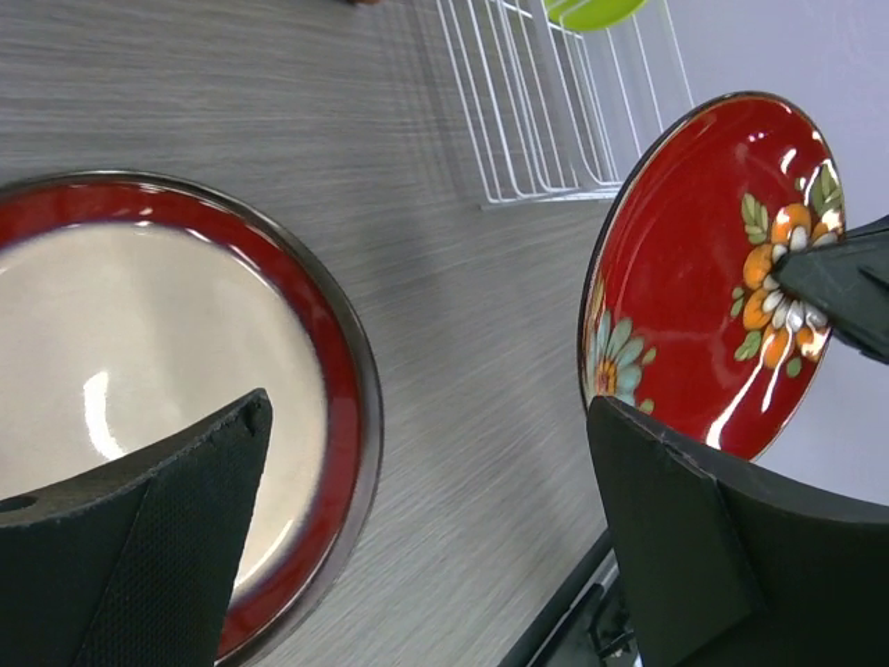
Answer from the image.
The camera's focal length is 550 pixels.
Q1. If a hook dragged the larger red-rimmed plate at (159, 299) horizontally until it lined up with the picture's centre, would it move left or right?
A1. Right.

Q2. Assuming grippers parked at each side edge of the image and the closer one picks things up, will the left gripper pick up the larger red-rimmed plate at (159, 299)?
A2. Yes.

